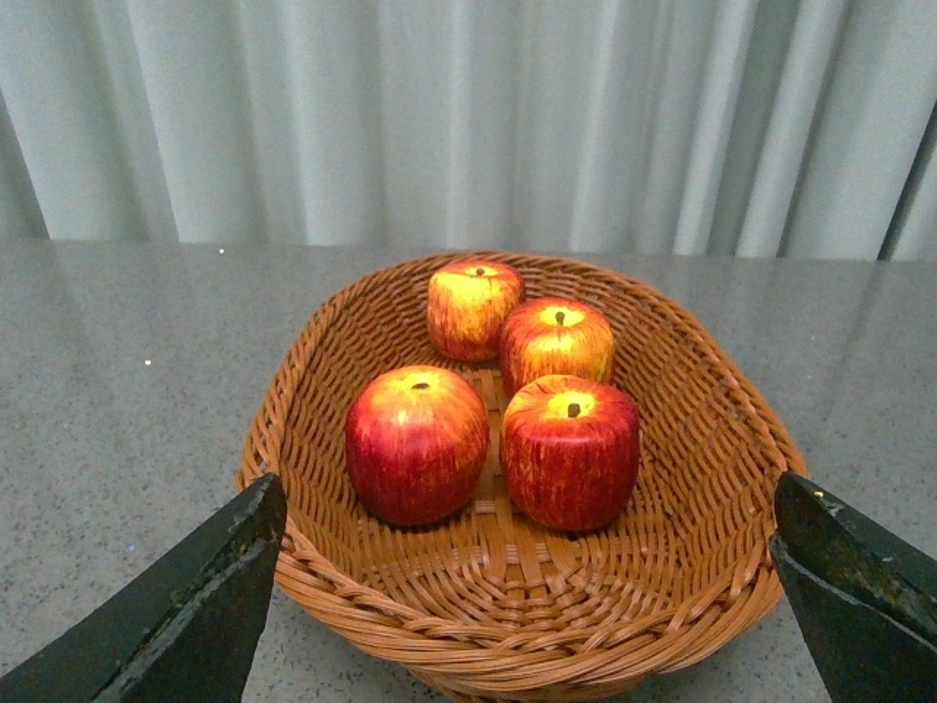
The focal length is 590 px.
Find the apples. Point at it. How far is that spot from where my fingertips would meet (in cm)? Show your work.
Where the fingertips would meet: at (519, 483), depth ≈ 10.2 cm
Apples: at (570, 447), depth ≈ 24.8 cm
Forward = object depth − fingertip depth = 24.8 − 10.2 = 14.6 cm
Right of the fingertips ≈ 3.4 cm
Down from the fingertips ≈ 1.6 cm
Distance = √(forward² + right² + down²) = √(14.6² + 3.4² + 1.6²) = 15.1 cm
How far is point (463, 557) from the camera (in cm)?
26.1
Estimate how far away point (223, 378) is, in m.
0.420
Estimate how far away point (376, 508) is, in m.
0.268
